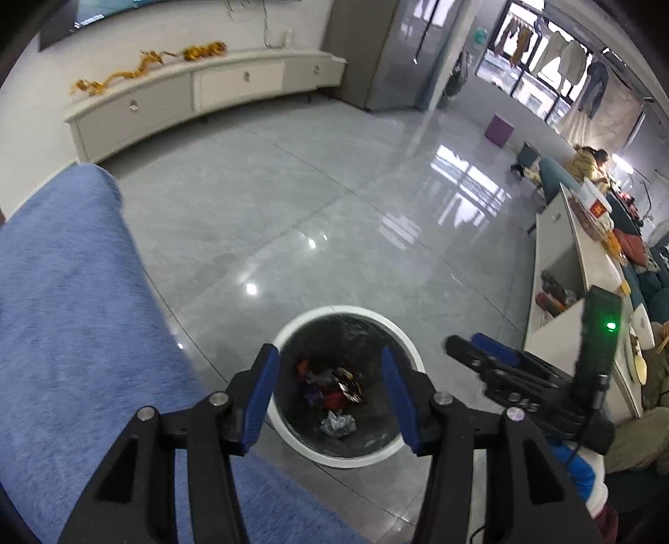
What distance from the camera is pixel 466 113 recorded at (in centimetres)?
280.9

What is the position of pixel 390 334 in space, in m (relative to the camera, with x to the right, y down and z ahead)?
(0.099, 0.086, 0.411)

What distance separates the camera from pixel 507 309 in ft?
2.849

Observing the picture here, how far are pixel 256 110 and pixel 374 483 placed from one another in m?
1.908

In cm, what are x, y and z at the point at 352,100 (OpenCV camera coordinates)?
(17.0, -141.4, 163.5)

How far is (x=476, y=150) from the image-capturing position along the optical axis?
1.907m

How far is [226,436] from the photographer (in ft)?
0.206

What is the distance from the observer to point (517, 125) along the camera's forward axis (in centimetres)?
241.4

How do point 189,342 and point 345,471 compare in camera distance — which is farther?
point 189,342

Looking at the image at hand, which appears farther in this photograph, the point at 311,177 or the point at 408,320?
the point at 311,177

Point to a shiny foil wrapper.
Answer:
(349, 385)

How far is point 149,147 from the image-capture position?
37.80 inches

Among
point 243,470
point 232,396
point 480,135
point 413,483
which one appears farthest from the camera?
point 480,135

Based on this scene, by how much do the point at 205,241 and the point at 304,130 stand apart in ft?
3.096

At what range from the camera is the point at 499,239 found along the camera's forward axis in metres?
1.128

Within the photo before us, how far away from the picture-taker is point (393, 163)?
1.264 meters

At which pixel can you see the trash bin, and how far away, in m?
[412, 347], 0.395 m

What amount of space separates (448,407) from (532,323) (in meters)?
0.873

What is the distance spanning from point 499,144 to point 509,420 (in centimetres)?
360.4
